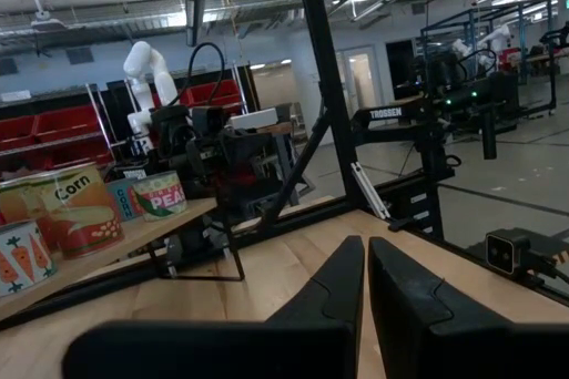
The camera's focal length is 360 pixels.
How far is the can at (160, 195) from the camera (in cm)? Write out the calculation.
Actual size: about 6.3 cm
Edge pixels: (139, 203), (181, 188)
Size in the image = sqrt((181 - 139)^2 + (203 - 188)^2) = 45 px
Depth = focal length * actual size / size in the image = 360 * 6.3 / 45 = 50.4 cm
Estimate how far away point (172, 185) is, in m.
0.540
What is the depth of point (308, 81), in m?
5.183
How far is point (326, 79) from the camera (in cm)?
76.1
